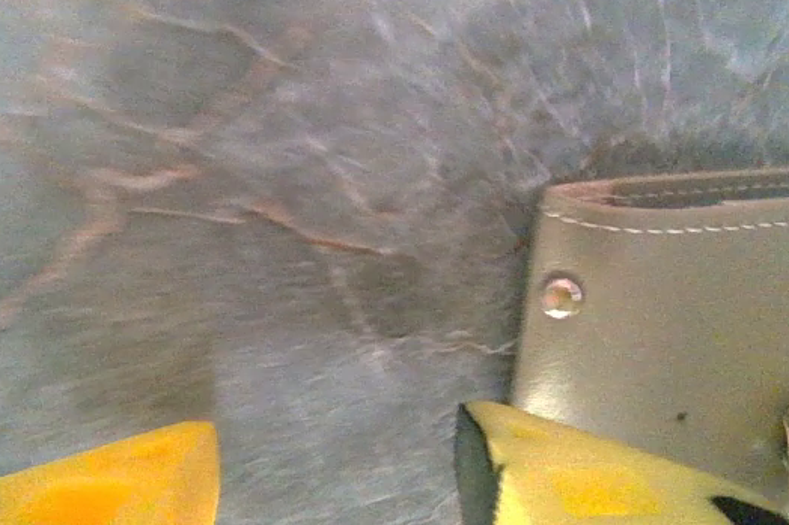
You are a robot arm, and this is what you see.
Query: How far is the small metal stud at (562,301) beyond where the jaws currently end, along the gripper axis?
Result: About 0.5 in
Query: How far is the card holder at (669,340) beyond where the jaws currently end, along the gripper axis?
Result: About 0.4 in
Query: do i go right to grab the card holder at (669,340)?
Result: Yes
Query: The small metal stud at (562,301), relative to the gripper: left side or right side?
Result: Right
